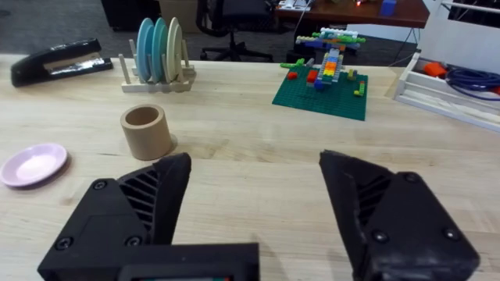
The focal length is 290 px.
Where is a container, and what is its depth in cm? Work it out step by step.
Pixel: (144, 130)
Endpoints: (126, 139), (167, 125)
Apparent span = √((167 - 126)² + (139 - 125)²) = 43 px
Actual span ≈ 5.6 cm
Depth = focal length · actual span / apparent span = 290 · 5.6 / 43 = 37.8 cm
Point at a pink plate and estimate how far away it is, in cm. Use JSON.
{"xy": [33, 165], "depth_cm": 39.1}
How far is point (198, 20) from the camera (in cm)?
204.7
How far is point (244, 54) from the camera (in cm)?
243.1
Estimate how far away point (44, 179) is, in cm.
37.7
